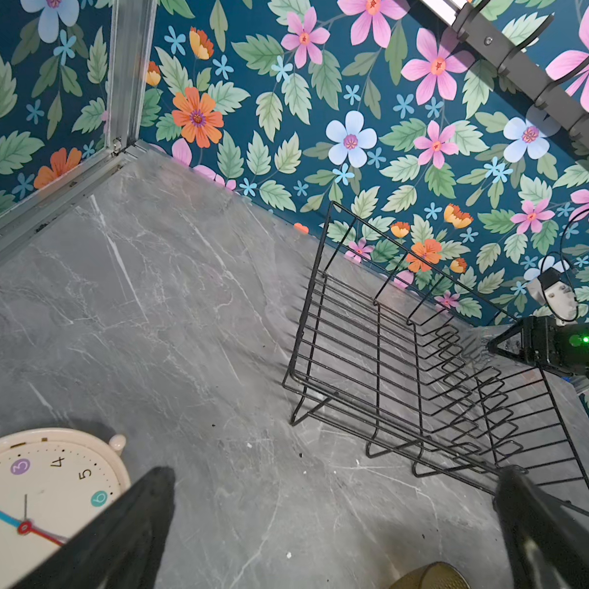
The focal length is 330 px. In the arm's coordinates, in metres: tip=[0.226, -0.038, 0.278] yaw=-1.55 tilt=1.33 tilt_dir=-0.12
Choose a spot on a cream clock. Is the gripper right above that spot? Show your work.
Cream clock: pixel (1, 509)
Where the gripper would land: below the image
Offset right in the image: about -0.121 m
Offset up in the image: about 0.041 m
Image right, in the arm's axes = (cos(yaw), sin(yaw)) = (cos(-1.55), sin(-1.55)) = (0.021, -1.000)
Image up, in the arm's axes = (-sin(yaw), cos(yaw)) = (1.000, 0.021)
Move = offset right * image right + offset up * image up = -0.121 * (0.021, -1.000) + 0.041 * (1.000, 0.021) = (0.038, 0.122) m
Target = tip + move = (0.226, -0.038) + (0.038, 0.122) = (0.264, 0.084) m
Distance to move = sqrt(0.038^2 + 0.122^2) = 0.128 m
Lined up (within 0.02 m)? 0.128 >= 0.02, so no
